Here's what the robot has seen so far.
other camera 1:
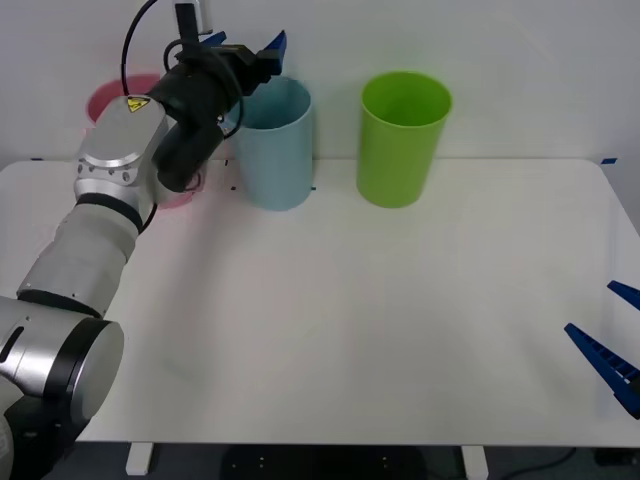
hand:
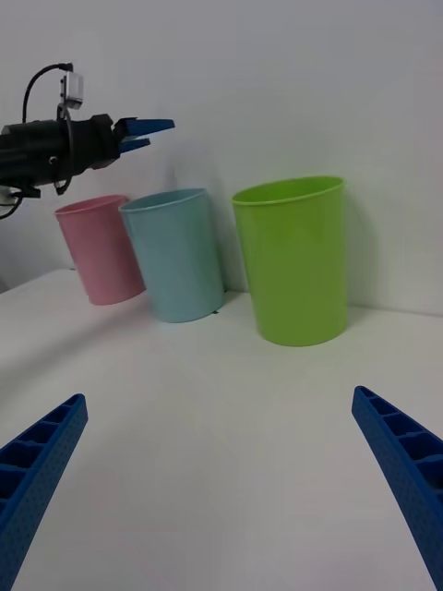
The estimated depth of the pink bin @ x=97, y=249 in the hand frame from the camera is 74 cm.
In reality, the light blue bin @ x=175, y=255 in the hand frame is 14 cm wide.
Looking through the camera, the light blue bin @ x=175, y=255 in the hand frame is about 59 cm away.
